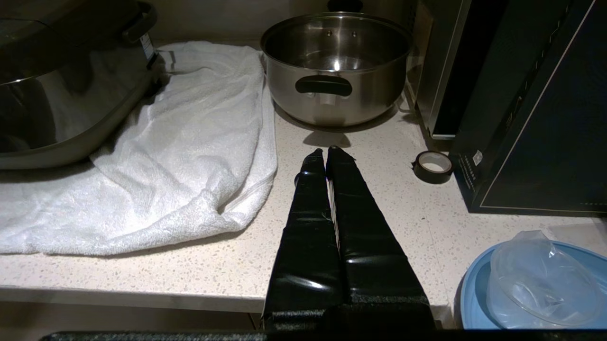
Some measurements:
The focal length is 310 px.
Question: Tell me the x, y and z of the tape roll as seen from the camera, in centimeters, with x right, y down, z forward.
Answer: (19.3, -1.1, 44.4)

